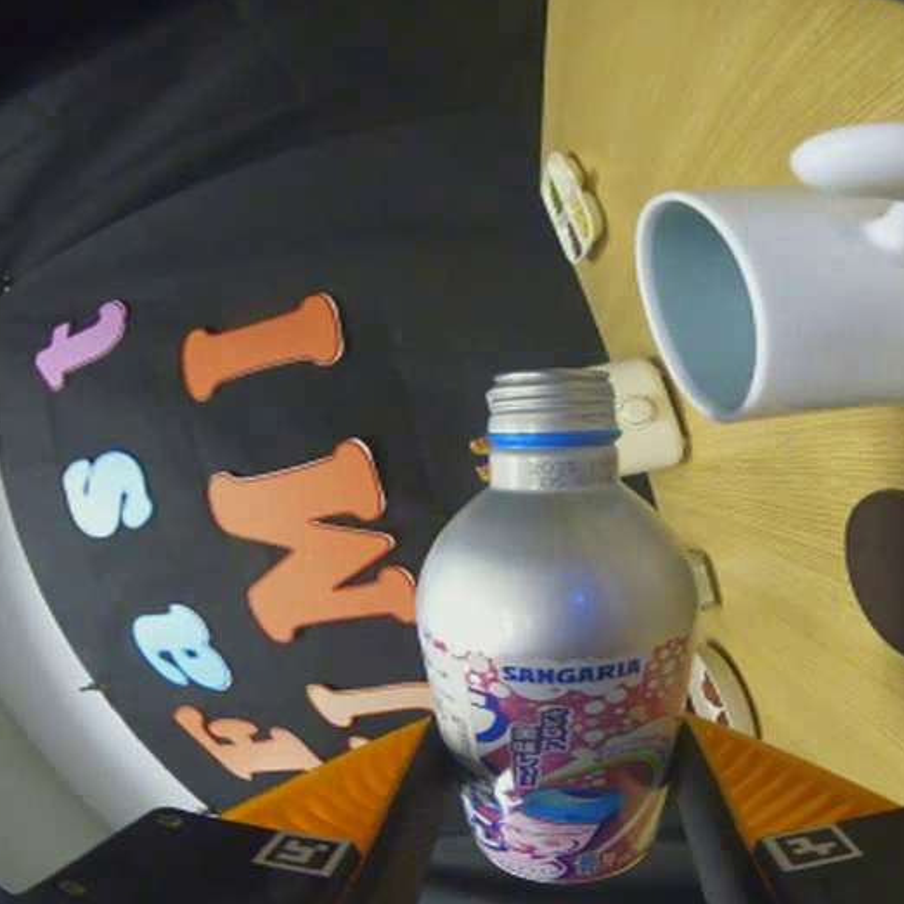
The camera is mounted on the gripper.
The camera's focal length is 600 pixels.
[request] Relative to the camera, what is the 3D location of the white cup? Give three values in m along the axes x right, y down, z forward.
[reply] [0.061, -0.060, 0.089]
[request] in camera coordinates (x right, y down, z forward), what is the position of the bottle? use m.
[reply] [0.004, 0.008, 0.104]
